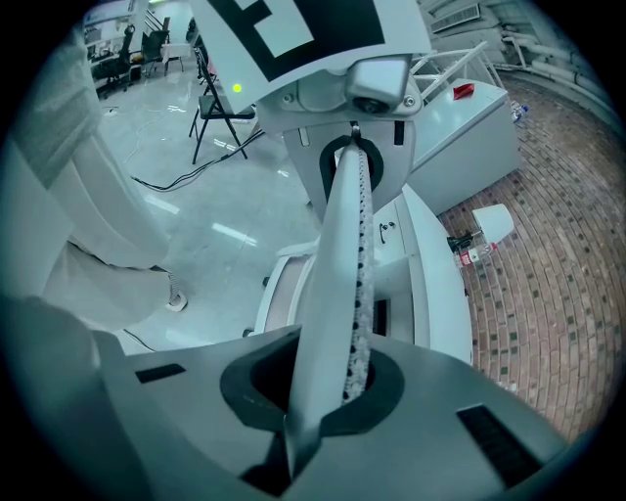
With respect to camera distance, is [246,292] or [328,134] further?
[246,292]

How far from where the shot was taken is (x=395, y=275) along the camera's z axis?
64.0 cm

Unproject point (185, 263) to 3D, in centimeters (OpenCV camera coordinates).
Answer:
(-71.3, 6.5, 64.4)

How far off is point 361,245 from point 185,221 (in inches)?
41.27

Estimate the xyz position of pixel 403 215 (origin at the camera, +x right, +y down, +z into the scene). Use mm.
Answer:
(374, -155, 568)

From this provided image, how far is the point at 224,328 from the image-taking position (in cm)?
63.9

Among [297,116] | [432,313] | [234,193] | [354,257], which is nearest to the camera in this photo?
[354,257]

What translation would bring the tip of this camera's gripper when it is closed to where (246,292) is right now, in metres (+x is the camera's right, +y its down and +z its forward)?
(-0.383, 0.175, 0.662)

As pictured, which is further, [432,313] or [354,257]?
[432,313]

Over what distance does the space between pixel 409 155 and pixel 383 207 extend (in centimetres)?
67.8

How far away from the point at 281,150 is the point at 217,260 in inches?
52.28

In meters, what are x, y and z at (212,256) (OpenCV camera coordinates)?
(-0.589, 0.029, 0.736)

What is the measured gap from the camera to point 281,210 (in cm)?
109.2

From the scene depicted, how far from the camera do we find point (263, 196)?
1.059 meters

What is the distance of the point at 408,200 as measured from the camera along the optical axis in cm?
53.1

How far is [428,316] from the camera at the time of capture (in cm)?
30.6

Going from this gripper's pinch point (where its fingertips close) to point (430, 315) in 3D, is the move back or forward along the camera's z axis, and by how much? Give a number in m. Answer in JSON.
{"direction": "forward", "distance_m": 0.200}

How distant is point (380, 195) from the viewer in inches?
4.71

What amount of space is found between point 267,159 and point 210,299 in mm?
1268

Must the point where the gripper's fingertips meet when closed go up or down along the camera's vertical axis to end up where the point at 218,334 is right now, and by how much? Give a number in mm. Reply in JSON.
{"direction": "down", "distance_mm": 368}

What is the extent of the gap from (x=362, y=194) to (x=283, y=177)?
53.52 inches

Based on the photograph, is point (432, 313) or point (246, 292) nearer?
point (432, 313)

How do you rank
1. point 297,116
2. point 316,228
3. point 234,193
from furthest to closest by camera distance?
point 316,228
point 234,193
point 297,116

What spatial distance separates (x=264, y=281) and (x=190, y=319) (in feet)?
1.480

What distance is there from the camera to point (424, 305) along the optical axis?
362mm

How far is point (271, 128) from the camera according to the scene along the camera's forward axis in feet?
0.323

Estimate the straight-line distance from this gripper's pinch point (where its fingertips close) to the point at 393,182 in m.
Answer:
0.134
